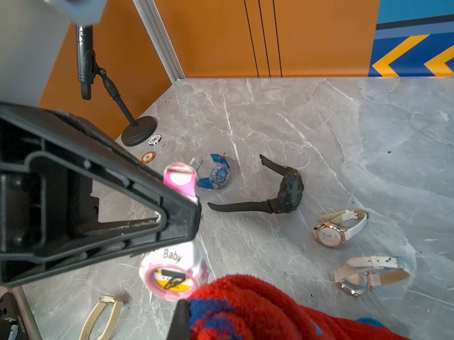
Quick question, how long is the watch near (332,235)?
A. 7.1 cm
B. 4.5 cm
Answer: A
